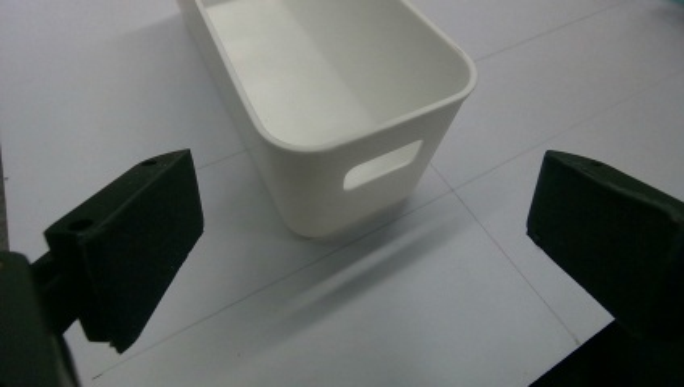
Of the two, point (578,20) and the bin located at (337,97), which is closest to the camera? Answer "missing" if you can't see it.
the bin located at (337,97)
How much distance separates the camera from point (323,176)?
14.0 centimetres
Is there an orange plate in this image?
no
